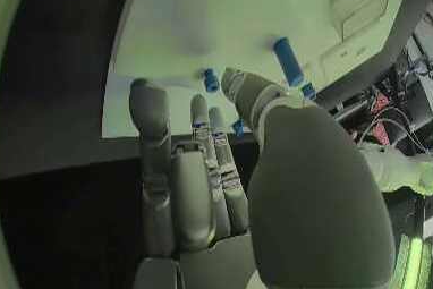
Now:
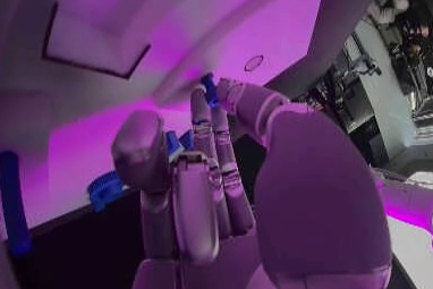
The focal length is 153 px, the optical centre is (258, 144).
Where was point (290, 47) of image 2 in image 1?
[376, 44]
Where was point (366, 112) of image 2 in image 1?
[426, 116]
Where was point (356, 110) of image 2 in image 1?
[416, 112]
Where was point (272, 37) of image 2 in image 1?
[371, 39]
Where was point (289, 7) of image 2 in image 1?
[381, 25]
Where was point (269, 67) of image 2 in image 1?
[363, 56]
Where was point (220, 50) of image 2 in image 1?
[355, 42]
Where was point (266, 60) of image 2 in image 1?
[364, 51]
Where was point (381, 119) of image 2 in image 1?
out of view
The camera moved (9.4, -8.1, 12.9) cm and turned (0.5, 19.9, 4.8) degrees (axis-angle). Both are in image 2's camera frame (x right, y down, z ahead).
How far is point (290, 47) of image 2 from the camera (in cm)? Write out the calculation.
In image 1: (376, 44)
Lens distortion: too large to triangulate
Depth by eye ≈ 17.3 cm
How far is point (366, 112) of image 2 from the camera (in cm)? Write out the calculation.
In image 1: (426, 116)
Lens distortion: too large to triangulate
Depth by eye ≈ 125.1 cm
